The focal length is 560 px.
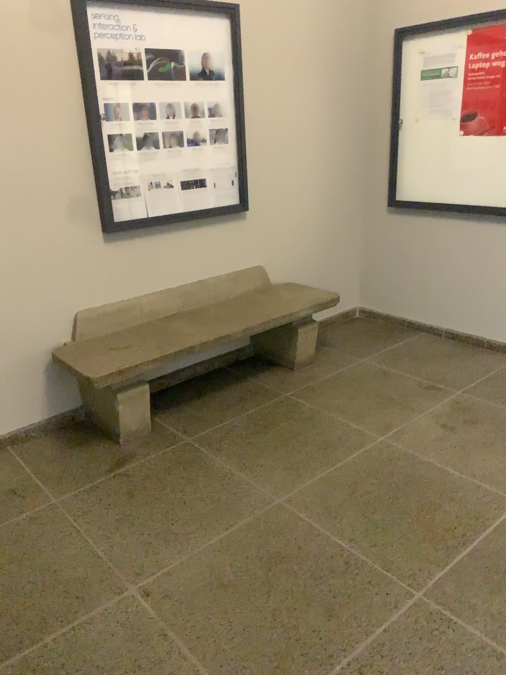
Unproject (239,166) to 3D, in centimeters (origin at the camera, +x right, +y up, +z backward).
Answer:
(-7, 101, -346)

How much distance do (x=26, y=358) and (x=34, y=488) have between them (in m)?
0.68

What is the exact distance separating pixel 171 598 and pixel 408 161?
3.12m

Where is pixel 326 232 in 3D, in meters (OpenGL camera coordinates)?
(0.55, 0.71, -4.07)

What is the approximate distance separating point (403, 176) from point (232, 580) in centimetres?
296

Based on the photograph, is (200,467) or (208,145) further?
(208,145)

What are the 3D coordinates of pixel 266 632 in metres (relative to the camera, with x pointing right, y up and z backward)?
(0.04, -0.93, -1.72)

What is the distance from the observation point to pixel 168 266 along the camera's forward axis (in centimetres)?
329

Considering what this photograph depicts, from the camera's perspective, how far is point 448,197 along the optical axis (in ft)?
12.0

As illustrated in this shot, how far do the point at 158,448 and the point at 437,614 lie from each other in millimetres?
1493

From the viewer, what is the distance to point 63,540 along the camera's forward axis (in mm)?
2158

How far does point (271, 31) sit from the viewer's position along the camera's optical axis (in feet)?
11.1

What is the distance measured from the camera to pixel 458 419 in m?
2.85

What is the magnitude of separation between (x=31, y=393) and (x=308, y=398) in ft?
4.91

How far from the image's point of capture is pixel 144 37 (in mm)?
2846

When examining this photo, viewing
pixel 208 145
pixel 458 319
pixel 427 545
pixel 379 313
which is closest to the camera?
pixel 427 545

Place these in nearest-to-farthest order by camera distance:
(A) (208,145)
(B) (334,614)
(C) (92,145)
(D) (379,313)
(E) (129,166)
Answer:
1. (B) (334,614)
2. (C) (92,145)
3. (E) (129,166)
4. (A) (208,145)
5. (D) (379,313)

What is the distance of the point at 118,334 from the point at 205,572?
1439 millimetres

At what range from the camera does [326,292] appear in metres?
3.77

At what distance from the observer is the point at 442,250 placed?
3.80 meters

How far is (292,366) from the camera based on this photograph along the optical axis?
11.8 feet

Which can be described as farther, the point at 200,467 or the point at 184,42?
the point at 184,42

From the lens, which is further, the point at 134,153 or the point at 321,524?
the point at 134,153
